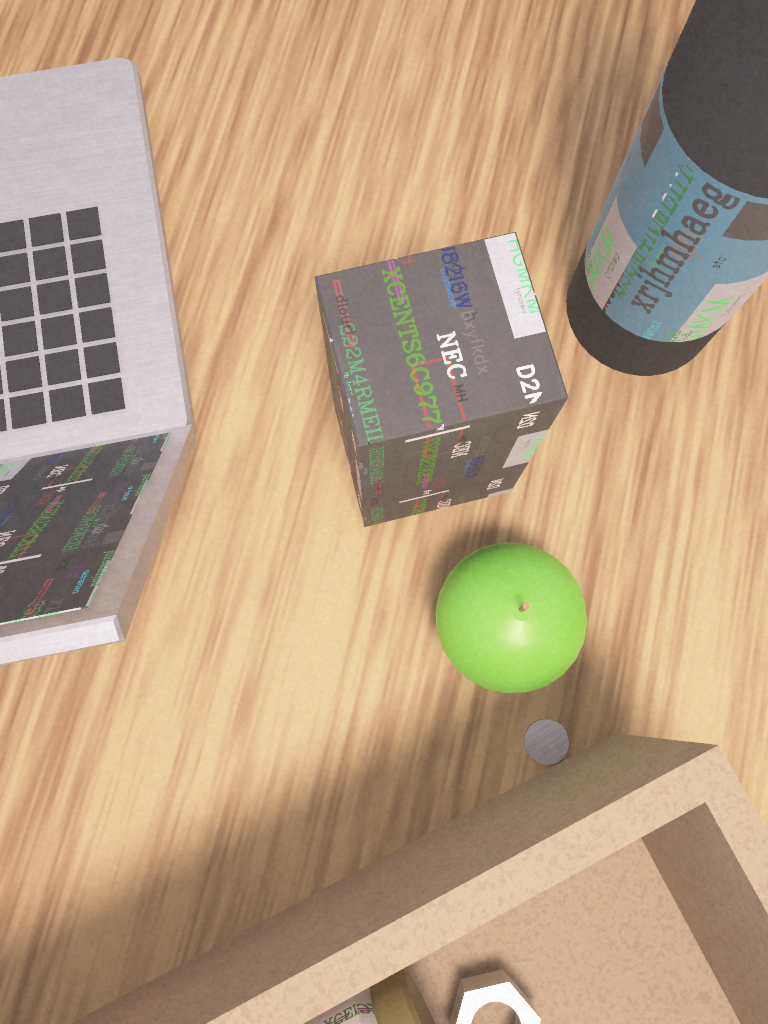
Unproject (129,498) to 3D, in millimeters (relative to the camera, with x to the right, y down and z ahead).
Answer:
(-94, -5, 307)

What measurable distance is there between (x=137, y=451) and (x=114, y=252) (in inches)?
4.75

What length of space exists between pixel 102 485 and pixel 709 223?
24.6cm

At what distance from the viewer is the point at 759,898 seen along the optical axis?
0.25m

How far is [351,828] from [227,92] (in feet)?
1.27

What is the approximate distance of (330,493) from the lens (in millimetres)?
406

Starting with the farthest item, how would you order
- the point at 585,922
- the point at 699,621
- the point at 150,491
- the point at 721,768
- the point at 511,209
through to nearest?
the point at 511,209
the point at 699,621
the point at 585,922
the point at 150,491
the point at 721,768

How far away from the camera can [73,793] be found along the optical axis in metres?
0.37

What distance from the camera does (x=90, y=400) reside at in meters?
0.40

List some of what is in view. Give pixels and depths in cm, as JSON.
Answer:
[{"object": "coin", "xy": [546, 742], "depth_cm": 37.8}]

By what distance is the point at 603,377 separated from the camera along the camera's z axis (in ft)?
1.38

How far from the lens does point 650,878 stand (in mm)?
365

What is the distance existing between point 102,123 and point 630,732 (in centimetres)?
40.5

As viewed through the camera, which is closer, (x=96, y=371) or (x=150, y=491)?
(x=150, y=491)

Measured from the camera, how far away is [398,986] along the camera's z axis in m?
0.32

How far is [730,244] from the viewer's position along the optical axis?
0.992 ft

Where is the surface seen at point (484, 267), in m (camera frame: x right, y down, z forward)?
(0.035, -0.086, 0.292)

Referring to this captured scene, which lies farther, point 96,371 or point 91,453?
point 96,371
